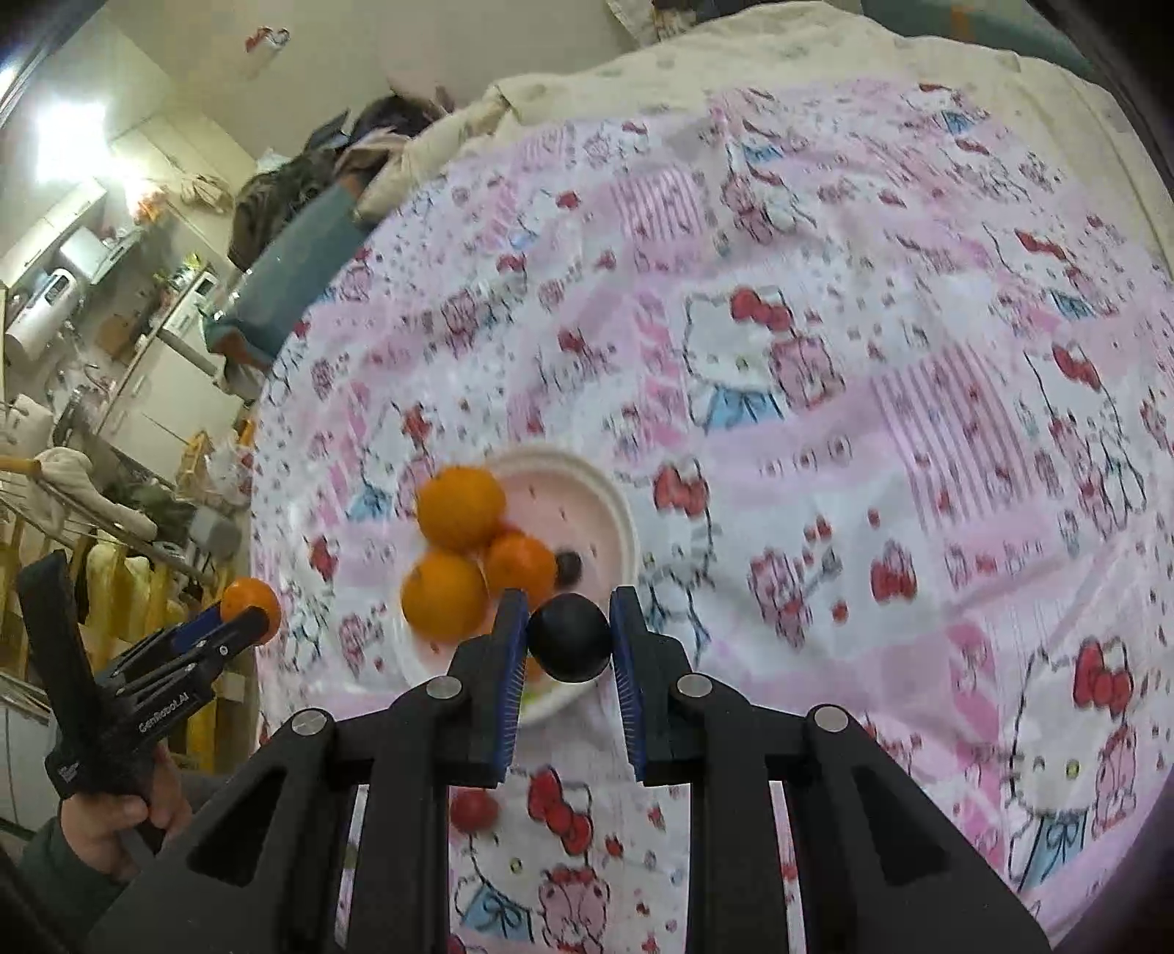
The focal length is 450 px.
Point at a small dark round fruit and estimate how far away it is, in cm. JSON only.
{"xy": [569, 637], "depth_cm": 11.3}
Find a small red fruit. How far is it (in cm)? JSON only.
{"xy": [474, 809], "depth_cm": 22.2}
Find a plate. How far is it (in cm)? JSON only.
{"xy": [588, 478], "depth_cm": 29.8}
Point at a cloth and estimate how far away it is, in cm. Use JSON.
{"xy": [844, 412], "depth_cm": 23.2}
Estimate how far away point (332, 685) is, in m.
0.323
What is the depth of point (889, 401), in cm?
21.7
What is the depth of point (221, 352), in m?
0.447
